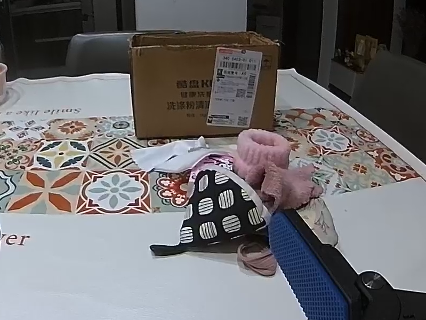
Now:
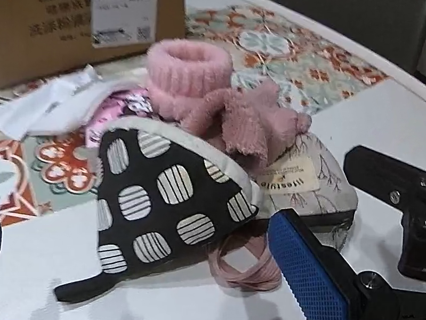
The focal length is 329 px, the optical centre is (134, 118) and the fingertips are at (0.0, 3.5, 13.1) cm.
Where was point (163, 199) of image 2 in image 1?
[219, 205]
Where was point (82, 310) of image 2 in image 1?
[163, 261]
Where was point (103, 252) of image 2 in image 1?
[182, 231]
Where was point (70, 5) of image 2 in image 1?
[196, 93]
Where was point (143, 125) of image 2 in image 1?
[219, 169]
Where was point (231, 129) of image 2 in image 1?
[265, 182]
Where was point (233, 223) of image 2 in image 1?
[250, 224]
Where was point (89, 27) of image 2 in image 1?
[206, 111]
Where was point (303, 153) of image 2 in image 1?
[312, 208]
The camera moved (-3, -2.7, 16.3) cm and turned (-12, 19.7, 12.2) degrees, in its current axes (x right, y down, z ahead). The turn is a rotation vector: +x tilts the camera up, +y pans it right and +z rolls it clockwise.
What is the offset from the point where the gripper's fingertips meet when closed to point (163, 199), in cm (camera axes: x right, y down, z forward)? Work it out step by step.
In image 1: (219, 205)
Lens distortion: small
Corrected for the turn = (219, 205) rotated by (12, -19.7, -12.2) degrees = (112, 126)
Parallax in y = 126 − 199 = -73 px
Pixels from centre = 126 − 118 = 8 px
Depth = (focal length × move down − pixels from centre × move ahead) / parallax = (329 × (-2.7) − 8 × 16.3) / (-73) = (-888.3 − 130.4) / (-73) = -1018.7 / (-73) = 14.0 cm
Right of the camera = (x − centre x) × depth / focal length = (163 − 134) × 14.0 / 329 = 1.2 cm
Down from the camera = (y − centre y) × depth / focal length = (199 − 118) × 14.0 / 329 = 3.4 cm
Offset = (right, down, depth) − fingertips = (1.2, 3.4, 14.0) − (0.0, 3.5, 13.1) = (1.2, -0.1, 0.9) cm
Would the fingertips close on that exact spot? maybe
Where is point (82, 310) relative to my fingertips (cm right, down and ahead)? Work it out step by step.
In image 1: (163, 261)
Lens distortion: too large to triangulate
Estimated depth ≈ 15.3 cm
Right of the camera ≈ -2.8 cm
Down from the camera ≈ 10.3 cm
Offset = (right, down, depth) − fingertips = (-2.8, 10.3, 15.3) − (0.0, 3.5, 13.1) = (-2.8, 6.8, 2.2) cm
Would the fingertips close on that exact spot? no
